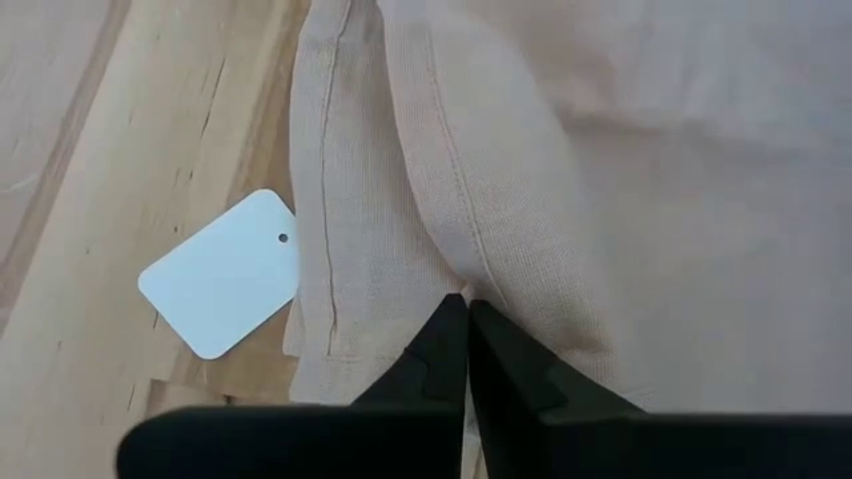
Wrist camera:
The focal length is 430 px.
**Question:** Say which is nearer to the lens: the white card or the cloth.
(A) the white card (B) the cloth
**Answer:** B

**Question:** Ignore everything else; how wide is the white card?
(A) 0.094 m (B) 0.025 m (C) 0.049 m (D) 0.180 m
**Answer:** C

